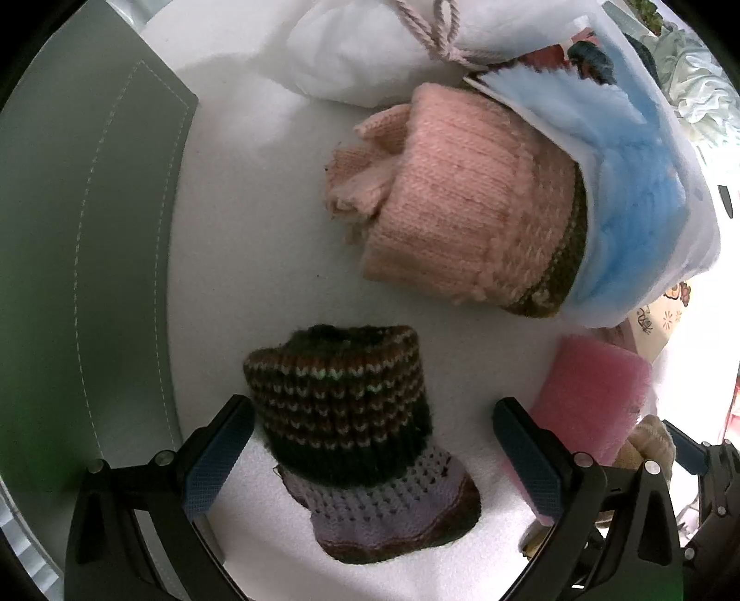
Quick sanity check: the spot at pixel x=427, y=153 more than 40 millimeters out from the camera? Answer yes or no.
yes

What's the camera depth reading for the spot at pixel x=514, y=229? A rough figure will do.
roughly 65 millimeters

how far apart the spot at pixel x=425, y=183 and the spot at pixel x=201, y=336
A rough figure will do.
roughly 113 millimeters

